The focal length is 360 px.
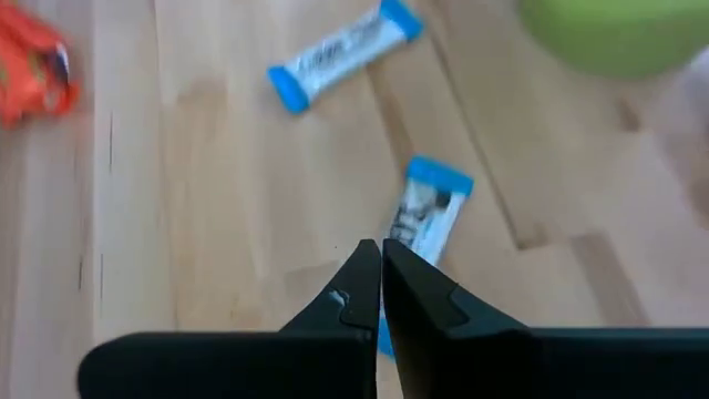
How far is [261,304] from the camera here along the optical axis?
0.183m

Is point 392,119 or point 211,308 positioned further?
point 392,119

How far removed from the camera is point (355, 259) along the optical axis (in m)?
0.088

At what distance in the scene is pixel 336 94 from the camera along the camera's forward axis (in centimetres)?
21.7

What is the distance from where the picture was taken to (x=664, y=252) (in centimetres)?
17.0

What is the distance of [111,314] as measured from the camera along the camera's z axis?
7.43 inches

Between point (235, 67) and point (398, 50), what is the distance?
104mm

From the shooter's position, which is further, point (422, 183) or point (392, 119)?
point (392, 119)

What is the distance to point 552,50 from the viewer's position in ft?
0.683

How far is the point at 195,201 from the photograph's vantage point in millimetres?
205

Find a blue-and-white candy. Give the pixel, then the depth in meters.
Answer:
(428,216), 0.180 meters

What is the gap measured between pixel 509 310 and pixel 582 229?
0.055 meters

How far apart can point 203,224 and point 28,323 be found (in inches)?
4.14

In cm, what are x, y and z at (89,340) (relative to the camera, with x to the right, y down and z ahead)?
(-13.6, 7.4, 18.5)

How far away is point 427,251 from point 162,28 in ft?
0.768

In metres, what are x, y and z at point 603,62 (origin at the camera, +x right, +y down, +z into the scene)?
(0.135, -0.073, 0.193)

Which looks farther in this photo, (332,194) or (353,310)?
(332,194)

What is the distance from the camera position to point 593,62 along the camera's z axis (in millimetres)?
196
